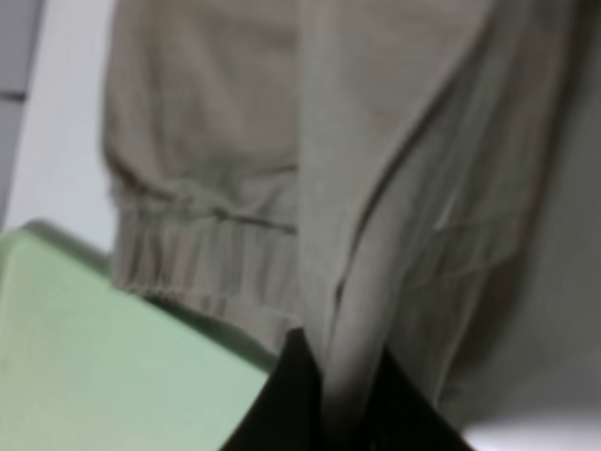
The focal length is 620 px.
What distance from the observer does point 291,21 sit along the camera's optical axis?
0.280 m

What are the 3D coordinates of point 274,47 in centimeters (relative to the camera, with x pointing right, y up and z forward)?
(-1.2, 8.2, 28.6)

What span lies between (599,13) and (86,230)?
0.292 m

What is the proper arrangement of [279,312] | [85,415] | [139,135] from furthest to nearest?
[85,415], [139,135], [279,312]

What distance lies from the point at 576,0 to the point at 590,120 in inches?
1.66

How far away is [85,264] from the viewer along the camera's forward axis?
37.1cm

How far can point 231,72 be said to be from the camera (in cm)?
29.9

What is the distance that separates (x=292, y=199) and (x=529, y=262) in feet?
0.342

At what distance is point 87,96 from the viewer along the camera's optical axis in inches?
14.73

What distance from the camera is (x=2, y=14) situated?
41.4 centimetres

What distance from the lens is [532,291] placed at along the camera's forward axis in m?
0.237

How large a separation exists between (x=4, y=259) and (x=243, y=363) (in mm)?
203

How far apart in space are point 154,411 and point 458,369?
17.7 centimetres

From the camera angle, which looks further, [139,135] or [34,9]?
[34,9]

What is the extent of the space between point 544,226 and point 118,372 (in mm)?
246

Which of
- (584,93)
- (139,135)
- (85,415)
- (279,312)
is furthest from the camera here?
(85,415)

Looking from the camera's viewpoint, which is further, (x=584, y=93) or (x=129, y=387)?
(x=129, y=387)

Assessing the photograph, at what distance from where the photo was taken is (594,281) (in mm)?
226

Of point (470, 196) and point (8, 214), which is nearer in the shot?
point (470, 196)

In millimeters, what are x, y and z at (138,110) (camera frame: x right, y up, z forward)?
(-85, 61, 328)

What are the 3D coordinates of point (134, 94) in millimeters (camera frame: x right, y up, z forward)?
(-88, 70, 329)

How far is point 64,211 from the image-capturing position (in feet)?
1.268

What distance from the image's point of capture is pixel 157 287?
322 mm
